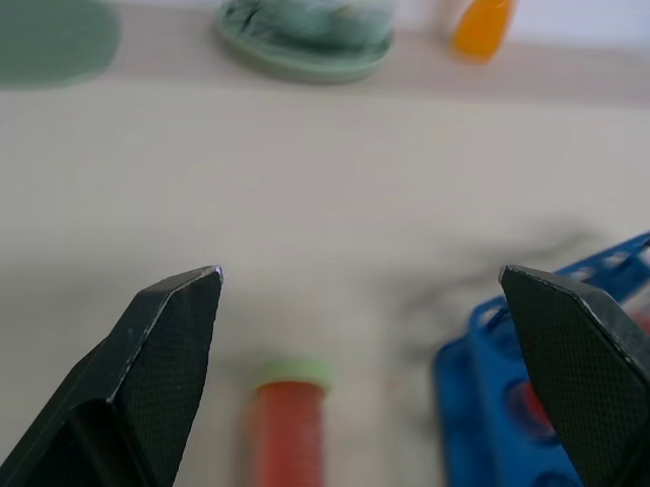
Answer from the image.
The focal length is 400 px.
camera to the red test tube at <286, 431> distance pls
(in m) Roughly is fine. 0.16 metres
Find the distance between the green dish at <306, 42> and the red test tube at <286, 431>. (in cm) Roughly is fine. 38 centimetres
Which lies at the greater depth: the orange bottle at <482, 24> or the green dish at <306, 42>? the orange bottle
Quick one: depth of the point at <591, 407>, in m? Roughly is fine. 0.07 metres
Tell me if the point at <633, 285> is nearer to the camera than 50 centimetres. yes
